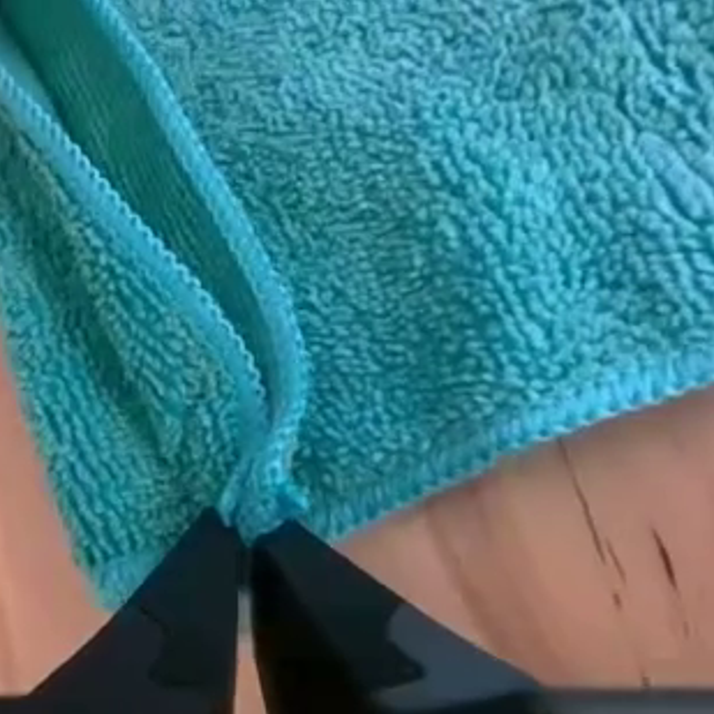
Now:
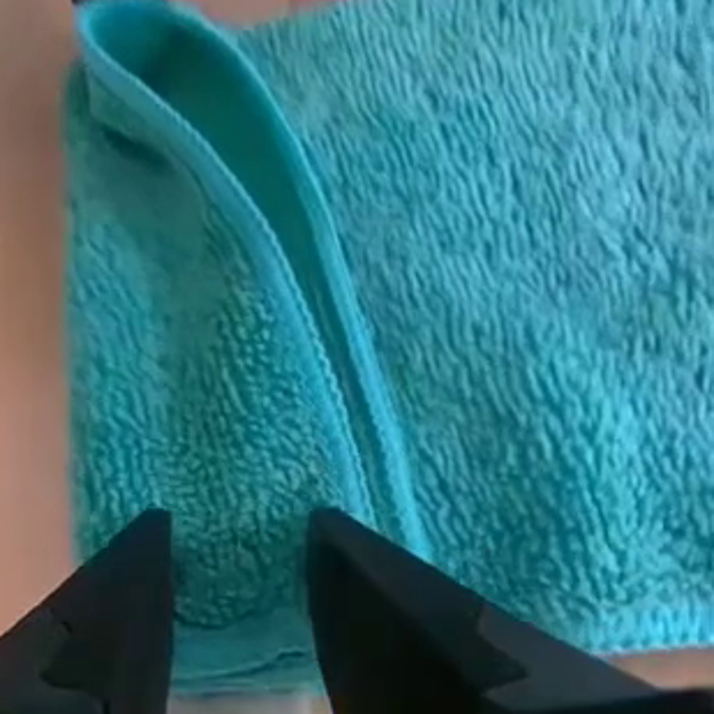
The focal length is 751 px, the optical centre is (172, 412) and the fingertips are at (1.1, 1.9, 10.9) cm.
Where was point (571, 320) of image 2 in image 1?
[464, 81]
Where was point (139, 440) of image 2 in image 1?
[69, 381]
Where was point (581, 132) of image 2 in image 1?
out of view
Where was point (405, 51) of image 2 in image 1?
out of view
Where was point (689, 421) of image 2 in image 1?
[614, 155]
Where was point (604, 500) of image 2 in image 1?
[521, 272]
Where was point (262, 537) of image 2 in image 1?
[186, 453]
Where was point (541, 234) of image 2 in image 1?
out of view
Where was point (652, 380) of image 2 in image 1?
[566, 120]
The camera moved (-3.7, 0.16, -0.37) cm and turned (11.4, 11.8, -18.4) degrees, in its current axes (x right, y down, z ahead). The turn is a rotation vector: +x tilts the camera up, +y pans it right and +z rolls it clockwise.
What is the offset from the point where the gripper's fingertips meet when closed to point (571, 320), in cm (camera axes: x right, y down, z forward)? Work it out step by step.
In image 1: (464, 81)
Lens distortion: small
Corrected for the turn = (464, 81) rotated by (-11.4, -11.8, 18.4) degrees = (344, 331)
Disparity in x = 344 - 571 = -227 px
Pixels from centre = 344 - 172 = 172 px
Depth = (focal length * move right - pixels from centre * move ahead) / disparity = (751 * (-3.7) - 172 * (-0.37)) / (-227) = (-2778.7 - (-63.64)) / (-227) = -2715.06 / (-227) = 12.0 cm
Right of the camera = (x - centre x) * depth / focal length = (571 - 172) * 12.0 / 751 = 6.4 cm
Down from the camera = (y - centre y) * depth / focal length = (320 - 412) * 12.0 / 751 = -1.5 cm
From the fingertips = (right, down, depth) - fingertips = (6.4, -1.5, 12.0) - (1.1, 1.9, 10.9) = (5.3, -3.4, 1.1) cm
Between the fingers? no
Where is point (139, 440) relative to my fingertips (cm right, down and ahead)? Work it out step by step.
In image 1: (69, 381)
Lens distortion: small
Corrected for the turn = (69, 381) rotated by (-11.4, -11.8, 18.4) degrees = (-103, 473)
Disparity in x = -103 - 139 = -242 px
Pixels from centre = -103 - 172 = -275 px
Depth = (focal length * move right - pixels from centre * move ahead) / disparity = (751 * (-3.7) - (-275) * (-0.37)) / (-242) = (-2778.7 - 101.75) / (-242) = -2880.45 / (-242) = 11.9 cm
Right of the camera = (x - centre x) * depth / focal length = (139 - 172) * 11.9 / 751 = -0.5 cm
Down from the camera = (y - centre y) * depth / focal length = (440 - 412) * 11.9 / 751 = 0.4 cm
From the fingertips = (right, down, depth) - fingertips = (-0.5, 0.4, 11.9) - (1.1, 1.9, 10.9) = (-1.6, -1.5, 1.0) cm
Between the fingers? maybe
